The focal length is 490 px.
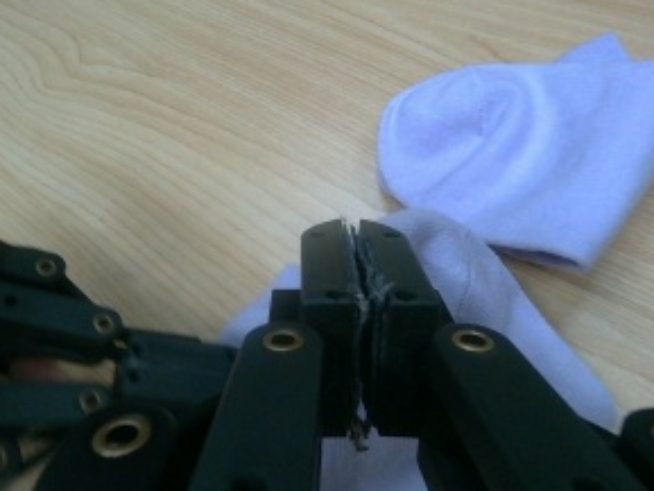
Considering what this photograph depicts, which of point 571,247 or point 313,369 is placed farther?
point 571,247

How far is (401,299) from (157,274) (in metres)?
0.14

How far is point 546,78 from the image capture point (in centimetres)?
17.7

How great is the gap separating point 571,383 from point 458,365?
0.07 meters

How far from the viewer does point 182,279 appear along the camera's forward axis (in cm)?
18.7

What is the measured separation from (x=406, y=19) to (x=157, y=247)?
0.16m

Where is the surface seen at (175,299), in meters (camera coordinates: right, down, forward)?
(-0.057, 0.021, 0.183)

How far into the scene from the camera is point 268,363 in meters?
0.07

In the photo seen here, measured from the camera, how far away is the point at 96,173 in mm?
227

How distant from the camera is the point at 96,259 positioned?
0.20m

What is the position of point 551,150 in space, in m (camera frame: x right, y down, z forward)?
(0.072, -0.031, 0.163)

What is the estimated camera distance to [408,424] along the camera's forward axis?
8.1cm

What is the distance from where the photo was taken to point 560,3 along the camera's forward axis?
22.6 centimetres

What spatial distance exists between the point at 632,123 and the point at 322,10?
16.6 centimetres

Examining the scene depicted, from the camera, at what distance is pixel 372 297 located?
8.2 centimetres

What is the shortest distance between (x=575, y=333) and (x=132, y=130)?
0.685 ft

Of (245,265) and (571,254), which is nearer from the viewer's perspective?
(571,254)

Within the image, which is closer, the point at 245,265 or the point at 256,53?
the point at 245,265

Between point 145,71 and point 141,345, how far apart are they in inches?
7.51

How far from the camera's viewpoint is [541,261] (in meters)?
0.15

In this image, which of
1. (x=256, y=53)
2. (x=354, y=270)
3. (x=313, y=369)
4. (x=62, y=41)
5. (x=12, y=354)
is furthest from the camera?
(x=62, y=41)

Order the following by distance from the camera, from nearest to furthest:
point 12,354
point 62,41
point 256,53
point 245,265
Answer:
point 12,354
point 245,265
point 256,53
point 62,41

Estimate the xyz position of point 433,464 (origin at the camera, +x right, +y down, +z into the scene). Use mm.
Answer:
(16, 33, 74)
